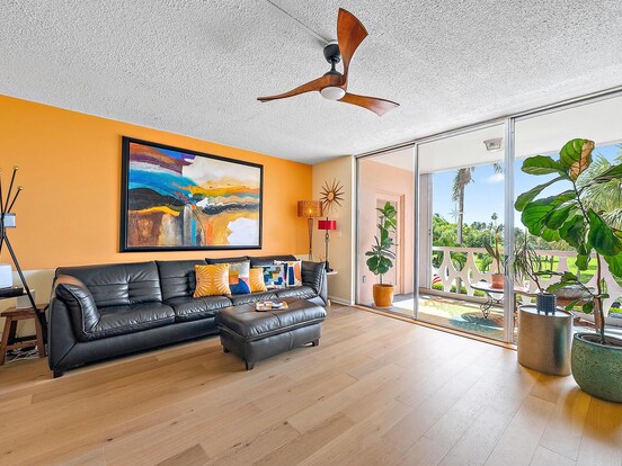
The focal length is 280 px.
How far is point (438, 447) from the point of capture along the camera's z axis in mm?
1572

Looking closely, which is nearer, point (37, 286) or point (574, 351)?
point (574, 351)

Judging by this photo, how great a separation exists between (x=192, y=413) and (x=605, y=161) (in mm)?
5496

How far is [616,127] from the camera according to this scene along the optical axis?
11.0 ft

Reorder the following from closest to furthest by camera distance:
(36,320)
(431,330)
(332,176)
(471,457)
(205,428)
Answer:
(471,457) < (205,428) < (36,320) < (431,330) < (332,176)

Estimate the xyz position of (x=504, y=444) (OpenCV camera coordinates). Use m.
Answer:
(1.13, 1.24, 1.58)

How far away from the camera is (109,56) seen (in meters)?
2.27

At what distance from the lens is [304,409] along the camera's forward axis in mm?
1948

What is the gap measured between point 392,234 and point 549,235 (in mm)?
3146

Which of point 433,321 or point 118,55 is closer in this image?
point 118,55

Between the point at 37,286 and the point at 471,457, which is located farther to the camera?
the point at 37,286

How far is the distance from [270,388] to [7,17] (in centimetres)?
307

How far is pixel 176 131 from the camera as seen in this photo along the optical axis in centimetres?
386

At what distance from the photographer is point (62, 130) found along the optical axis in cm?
324

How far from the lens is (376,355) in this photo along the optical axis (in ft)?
9.21

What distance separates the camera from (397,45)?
2.01 meters

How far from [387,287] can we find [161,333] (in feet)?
10.9

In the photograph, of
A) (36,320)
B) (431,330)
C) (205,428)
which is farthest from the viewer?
(431,330)

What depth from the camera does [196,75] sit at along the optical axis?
249 cm

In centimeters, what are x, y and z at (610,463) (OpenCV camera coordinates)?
(161, 123, 142)

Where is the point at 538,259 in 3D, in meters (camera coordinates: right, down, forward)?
(2.76, 0.32, 3.29)

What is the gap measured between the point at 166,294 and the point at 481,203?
5.02m

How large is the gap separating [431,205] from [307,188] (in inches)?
99.7
